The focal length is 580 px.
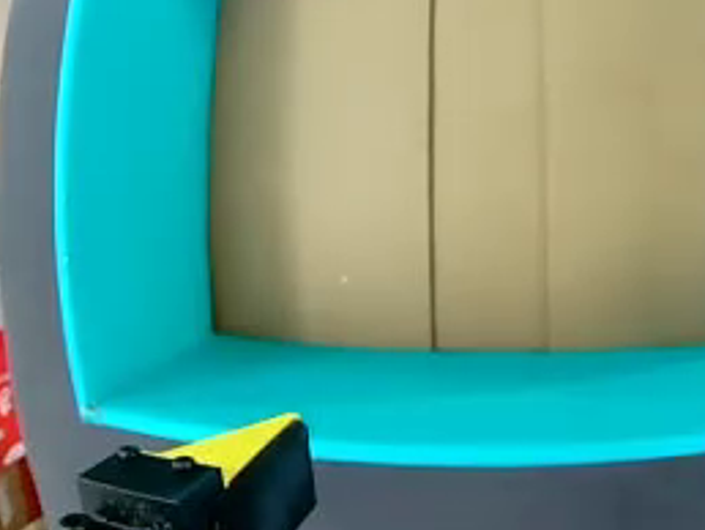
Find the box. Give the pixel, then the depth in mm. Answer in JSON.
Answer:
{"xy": [143, 168], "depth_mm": 299}

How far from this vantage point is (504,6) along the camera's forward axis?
305 mm

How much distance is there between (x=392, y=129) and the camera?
1.083ft

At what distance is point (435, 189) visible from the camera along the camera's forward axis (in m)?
0.327

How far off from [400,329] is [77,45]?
234 millimetres

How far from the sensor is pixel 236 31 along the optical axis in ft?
1.156

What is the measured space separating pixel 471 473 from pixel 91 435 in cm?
30.2

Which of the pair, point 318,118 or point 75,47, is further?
point 318,118

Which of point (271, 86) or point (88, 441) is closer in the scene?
point (271, 86)

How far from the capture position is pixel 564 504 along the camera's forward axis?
333 mm

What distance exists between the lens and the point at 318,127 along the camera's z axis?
342 mm

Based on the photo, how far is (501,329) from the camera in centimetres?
32.4

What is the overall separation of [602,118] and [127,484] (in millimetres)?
303

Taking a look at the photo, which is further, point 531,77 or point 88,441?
point 88,441

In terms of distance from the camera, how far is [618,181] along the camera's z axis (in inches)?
11.73

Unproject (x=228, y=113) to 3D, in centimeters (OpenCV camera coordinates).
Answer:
(-8.3, -9.4, 35.9)

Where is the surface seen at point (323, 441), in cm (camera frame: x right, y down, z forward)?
(-1.4, 6.8, 21.8)

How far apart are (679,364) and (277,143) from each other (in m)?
0.265
